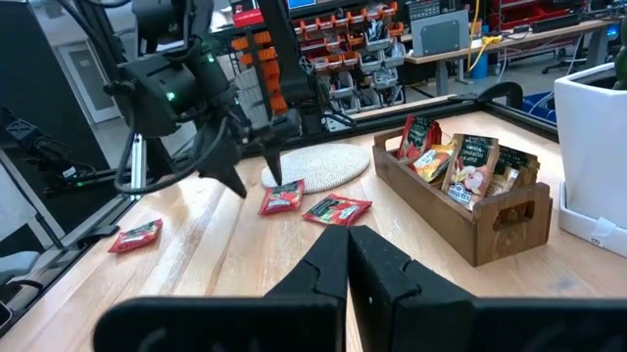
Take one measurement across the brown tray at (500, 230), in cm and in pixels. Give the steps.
Real size: about 24.2 cm
Edge pixels: (376, 173), (547, 239)
Apparent size = sqrt((547 - 376)^2 + (239 - 173)^2) = 183 px
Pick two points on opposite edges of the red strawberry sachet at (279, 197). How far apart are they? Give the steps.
Real size: about 6.2 cm
Edge pixels: (262, 201), (302, 194)
Apparent size = sqrt((302 - 262)^2 + (201 - 194)^2) = 41 px
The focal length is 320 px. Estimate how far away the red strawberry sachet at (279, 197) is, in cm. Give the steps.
Distance from the camera = focal length * real size / apparent size = 320 * 6.2 / 41 = 48.4 cm
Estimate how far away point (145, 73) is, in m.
0.31
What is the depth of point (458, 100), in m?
0.74
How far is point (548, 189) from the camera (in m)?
0.28
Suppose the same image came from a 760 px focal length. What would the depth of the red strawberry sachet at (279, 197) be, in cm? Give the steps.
Distance from the camera = focal length * real size / apparent size = 760 * 6.2 / 41 = 114.9 cm
